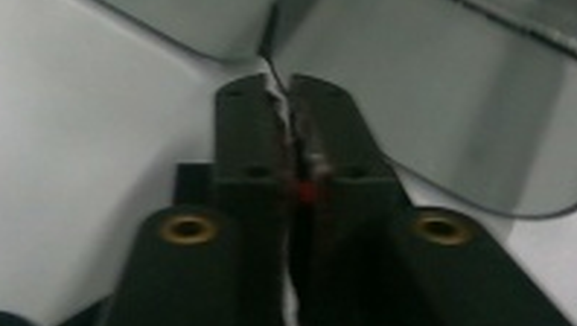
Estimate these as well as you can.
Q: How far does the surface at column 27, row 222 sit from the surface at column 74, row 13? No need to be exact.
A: 5 cm
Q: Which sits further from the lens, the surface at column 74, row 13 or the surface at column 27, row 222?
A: the surface at column 74, row 13
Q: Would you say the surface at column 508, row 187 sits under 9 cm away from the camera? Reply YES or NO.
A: NO
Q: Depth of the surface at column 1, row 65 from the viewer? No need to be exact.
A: 13 cm
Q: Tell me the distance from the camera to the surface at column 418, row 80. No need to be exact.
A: 11 cm
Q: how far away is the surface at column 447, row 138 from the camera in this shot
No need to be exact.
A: 12 cm
